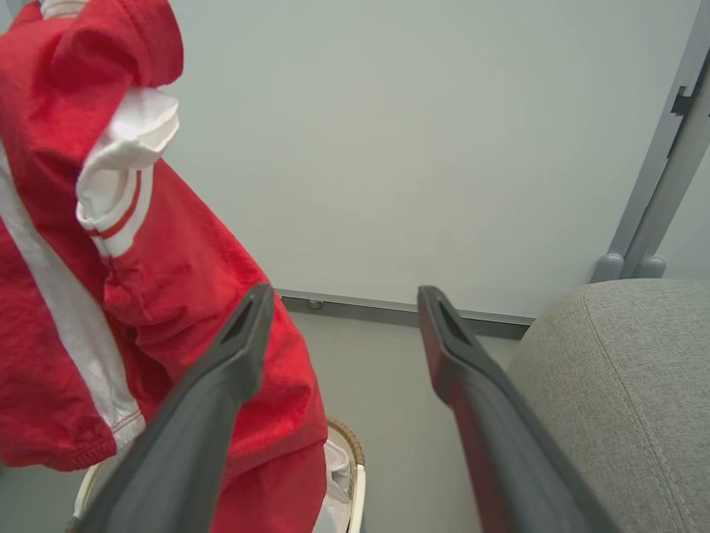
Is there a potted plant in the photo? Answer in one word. No
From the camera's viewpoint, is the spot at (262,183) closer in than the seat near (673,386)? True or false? false
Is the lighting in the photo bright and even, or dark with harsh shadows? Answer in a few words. Bright and even
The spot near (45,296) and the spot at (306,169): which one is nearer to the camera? spot near (45,296)
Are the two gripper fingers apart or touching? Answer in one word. Apart
